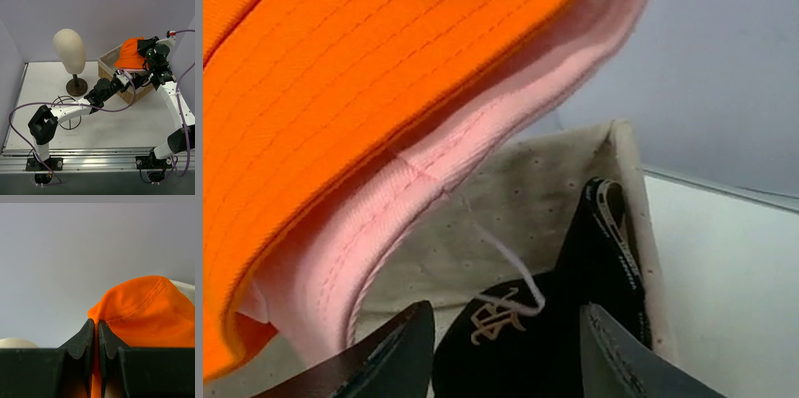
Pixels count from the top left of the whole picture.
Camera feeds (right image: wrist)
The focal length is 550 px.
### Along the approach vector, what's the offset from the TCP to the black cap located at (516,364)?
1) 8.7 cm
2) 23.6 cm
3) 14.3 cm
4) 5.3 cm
1)

